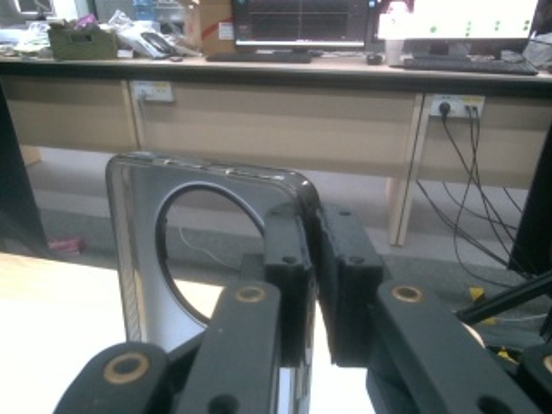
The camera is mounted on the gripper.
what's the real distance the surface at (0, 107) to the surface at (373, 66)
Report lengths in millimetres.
Looks like 1296 millimetres.
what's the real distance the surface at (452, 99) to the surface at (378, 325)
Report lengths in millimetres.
Looks like 1487 millimetres.
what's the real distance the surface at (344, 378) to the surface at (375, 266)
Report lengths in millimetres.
Looks like 283 millimetres.
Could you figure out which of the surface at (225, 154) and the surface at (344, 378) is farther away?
The surface at (225, 154) lies farther out.
